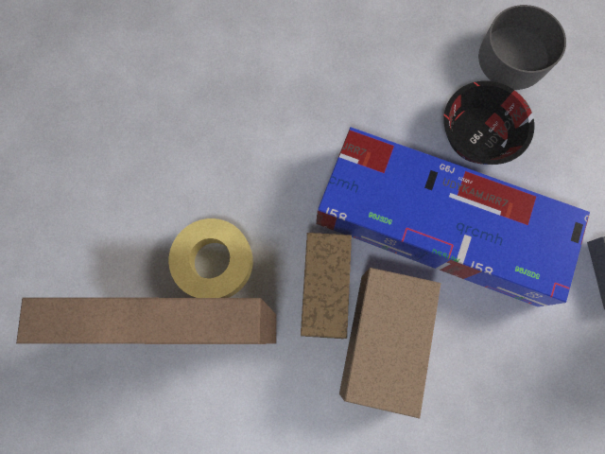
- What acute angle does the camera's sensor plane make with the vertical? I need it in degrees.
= 77
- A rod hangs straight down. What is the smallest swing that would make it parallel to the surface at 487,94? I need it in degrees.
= 22
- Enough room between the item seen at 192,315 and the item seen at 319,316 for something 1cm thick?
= yep
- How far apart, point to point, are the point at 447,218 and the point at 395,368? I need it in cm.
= 12
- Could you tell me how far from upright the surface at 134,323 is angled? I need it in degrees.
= 90
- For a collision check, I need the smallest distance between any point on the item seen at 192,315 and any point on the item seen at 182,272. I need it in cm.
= 1
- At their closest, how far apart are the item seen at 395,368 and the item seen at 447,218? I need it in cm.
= 2
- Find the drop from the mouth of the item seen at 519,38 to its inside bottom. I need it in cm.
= 3
